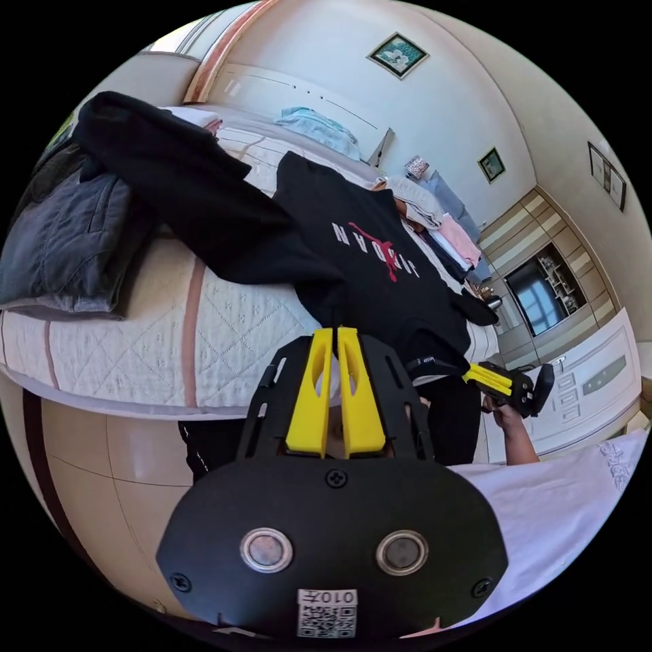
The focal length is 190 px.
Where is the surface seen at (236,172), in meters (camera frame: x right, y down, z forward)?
(-0.094, -0.165, 0.141)

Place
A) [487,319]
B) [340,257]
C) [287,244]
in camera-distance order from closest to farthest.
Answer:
[287,244] < [340,257] < [487,319]

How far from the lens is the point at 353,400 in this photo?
7.7 centimetres

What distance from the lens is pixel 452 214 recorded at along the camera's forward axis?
2119mm

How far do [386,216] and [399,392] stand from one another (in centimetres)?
65.8

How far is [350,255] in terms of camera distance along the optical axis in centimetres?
31.4

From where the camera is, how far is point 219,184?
0.14 meters

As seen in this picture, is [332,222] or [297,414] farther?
[332,222]

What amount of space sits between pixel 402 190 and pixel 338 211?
556 mm

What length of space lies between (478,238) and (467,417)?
381.6cm

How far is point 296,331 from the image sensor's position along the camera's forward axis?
0.21 m

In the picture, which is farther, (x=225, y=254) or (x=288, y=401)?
(x=225, y=254)

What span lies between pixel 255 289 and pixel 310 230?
0.16 metres

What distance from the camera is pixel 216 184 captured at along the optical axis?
135 mm

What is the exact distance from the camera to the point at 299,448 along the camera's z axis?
6.0cm

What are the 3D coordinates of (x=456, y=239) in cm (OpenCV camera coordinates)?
(59.7, -43.2, 70.5)

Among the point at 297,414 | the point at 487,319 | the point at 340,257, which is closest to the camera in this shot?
the point at 297,414

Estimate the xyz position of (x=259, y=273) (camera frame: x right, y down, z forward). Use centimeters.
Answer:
(-7.2, -6.2, 18.7)

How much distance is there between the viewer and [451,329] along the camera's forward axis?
0.43 m

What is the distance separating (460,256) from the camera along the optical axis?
2.278ft

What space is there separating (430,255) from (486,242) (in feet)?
12.72

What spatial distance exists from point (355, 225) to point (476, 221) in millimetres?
3994

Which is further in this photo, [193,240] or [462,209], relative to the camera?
[462,209]
